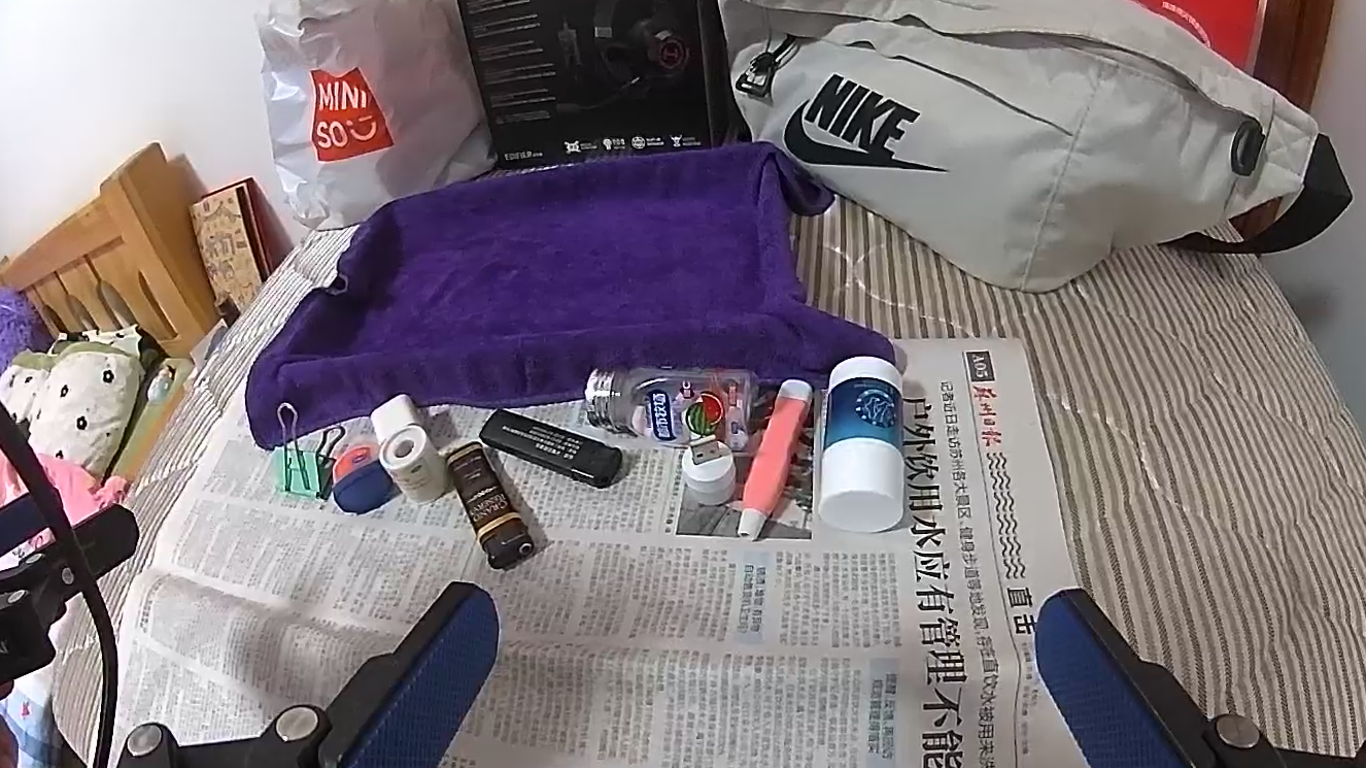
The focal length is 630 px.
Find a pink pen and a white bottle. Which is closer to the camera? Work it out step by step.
Pink pen: at (773, 456), depth ≈ 28.9 cm
White bottle: at (860, 445), depth ≈ 26.2 cm
Compare the depths: 26.2 < 28.9
Answer: white bottle
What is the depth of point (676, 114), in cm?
49.7
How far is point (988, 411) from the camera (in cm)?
30.4
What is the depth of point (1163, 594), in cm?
23.6
